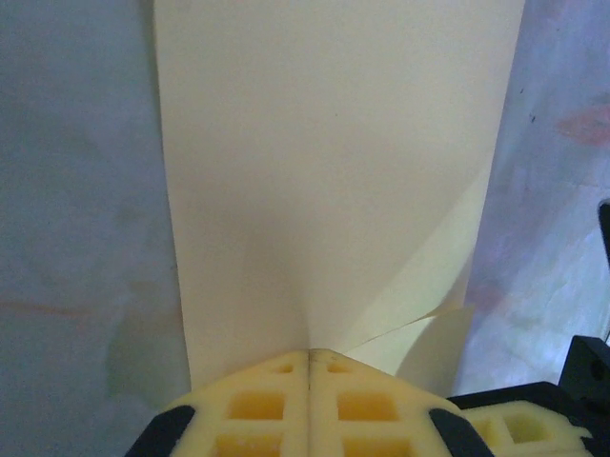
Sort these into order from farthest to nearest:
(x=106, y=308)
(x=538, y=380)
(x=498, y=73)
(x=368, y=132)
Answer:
(x=538, y=380)
(x=498, y=73)
(x=368, y=132)
(x=106, y=308)

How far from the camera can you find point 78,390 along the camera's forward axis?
0.201 ft

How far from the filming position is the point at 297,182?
0.077 metres

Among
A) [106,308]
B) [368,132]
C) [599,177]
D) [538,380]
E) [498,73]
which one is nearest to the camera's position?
[106,308]

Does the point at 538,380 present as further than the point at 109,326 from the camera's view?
Yes

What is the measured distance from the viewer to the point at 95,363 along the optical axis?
6.2cm

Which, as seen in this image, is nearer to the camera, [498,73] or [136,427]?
[136,427]

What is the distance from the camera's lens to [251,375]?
7.6 cm

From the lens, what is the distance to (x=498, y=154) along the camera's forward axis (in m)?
0.130

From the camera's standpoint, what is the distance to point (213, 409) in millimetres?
64

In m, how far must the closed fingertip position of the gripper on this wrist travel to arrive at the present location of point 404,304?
0.036

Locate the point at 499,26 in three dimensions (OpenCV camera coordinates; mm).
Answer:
(58, -60, 109)

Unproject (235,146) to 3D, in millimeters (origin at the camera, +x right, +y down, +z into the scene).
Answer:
(-12, -15, 67)

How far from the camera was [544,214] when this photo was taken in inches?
6.76

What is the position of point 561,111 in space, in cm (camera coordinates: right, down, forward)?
(10.7, -4.9, 15.4)

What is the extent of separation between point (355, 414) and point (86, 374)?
49 millimetres

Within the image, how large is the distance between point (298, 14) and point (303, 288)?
5.6 cm

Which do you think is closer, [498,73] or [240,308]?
[240,308]

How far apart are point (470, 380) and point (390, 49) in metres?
0.149

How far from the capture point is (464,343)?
6.03 inches

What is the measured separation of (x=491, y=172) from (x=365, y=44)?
0.075m

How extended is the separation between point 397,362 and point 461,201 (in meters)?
0.056

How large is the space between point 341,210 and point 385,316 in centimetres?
4.1

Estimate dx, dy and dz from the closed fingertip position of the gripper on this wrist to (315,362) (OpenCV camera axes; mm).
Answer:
(1, 0, -13)

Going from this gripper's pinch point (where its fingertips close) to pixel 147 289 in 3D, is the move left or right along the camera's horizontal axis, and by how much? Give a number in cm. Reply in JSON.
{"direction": "left", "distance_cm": 2.8}

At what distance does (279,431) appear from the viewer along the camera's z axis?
0.058 metres

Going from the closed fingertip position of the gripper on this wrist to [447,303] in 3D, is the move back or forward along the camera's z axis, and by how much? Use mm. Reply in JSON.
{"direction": "forward", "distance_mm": 38}
